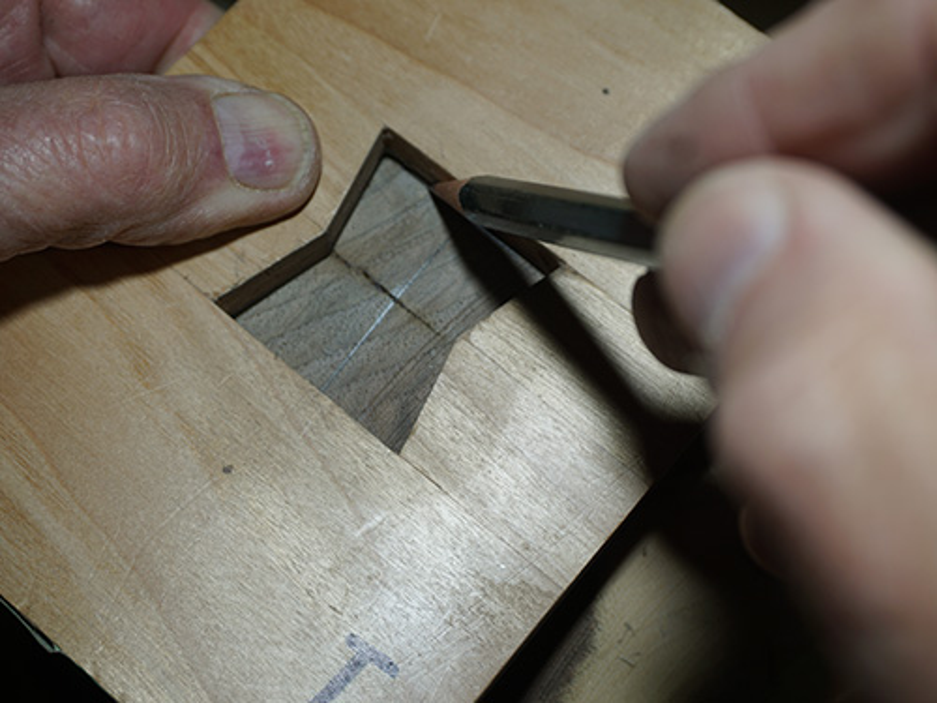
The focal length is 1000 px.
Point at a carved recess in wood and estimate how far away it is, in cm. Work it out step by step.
Position in the image: (390, 299)
Endpoints: (319, 388), (454, 216)
Apparent span = sqrt((454 - 319)**2 + (388 - 216)**2) = 219 px
Actual span ~ 3.2 cm
Depth = focal length * actual span / apparent span = 1000 * 3.2 / 219 = 14.6 cm
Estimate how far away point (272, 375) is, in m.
0.13
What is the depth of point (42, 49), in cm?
16.5
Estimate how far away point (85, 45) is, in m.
0.17
